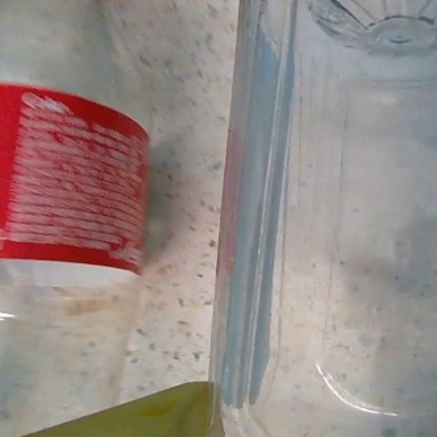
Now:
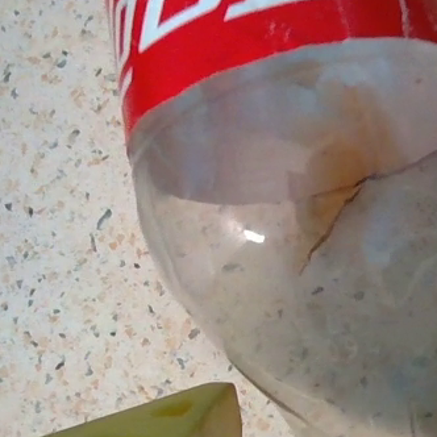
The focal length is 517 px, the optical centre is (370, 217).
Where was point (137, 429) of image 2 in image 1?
on the gripper
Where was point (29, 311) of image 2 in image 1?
out of view
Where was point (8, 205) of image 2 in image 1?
out of view
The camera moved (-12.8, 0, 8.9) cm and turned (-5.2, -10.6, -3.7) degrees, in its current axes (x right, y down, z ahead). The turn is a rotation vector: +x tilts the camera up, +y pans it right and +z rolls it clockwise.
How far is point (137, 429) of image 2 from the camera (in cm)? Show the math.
Match in image 1: it moves with the camera, so can't triangulate
Depth ≈ 7.2 cm
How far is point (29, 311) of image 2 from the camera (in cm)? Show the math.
Match in image 1: out of view, so can't triangulate
Depth ≈ 14.2 cm
